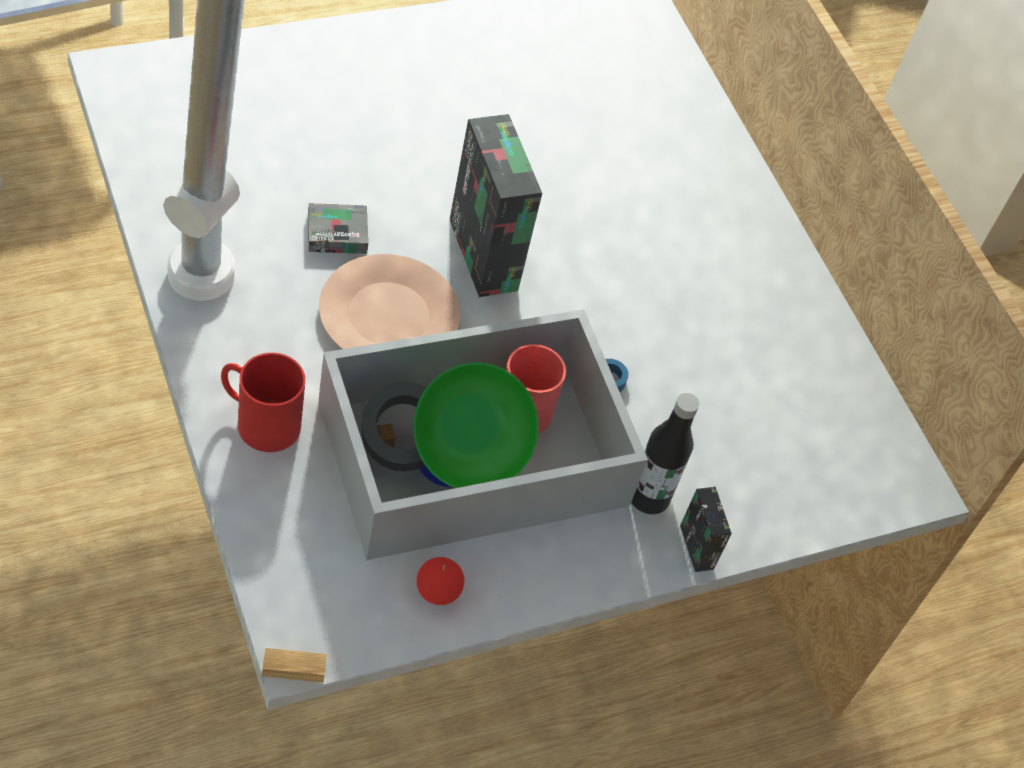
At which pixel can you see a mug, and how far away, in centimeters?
(270,387), 236.1 centimeters

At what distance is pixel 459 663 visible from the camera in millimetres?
2956

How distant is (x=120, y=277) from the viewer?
3330 mm

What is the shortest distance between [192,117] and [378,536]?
593 mm

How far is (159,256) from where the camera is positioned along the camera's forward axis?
2509mm

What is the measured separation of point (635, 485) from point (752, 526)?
0.617 feet

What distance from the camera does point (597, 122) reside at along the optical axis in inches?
110.62

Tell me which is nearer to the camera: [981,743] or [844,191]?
[844,191]

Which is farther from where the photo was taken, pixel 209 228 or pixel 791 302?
pixel 791 302

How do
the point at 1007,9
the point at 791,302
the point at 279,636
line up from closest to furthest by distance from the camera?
1. the point at 279,636
2. the point at 791,302
3. the point at 1007,9

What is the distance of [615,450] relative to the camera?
7.730 feet

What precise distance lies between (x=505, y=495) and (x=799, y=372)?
1.879 feet

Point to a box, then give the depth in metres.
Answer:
(705, 529), 2.276 metres

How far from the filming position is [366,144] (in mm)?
2702

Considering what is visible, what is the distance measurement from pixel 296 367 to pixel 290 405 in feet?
0.203

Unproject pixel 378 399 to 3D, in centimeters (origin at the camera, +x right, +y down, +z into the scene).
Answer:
(-18.0, 2.1, 230.5)

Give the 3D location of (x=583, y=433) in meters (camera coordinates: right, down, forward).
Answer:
(0.102, 0.071, 2.436)

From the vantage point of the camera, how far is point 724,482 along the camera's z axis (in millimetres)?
2427

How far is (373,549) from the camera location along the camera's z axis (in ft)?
7.371
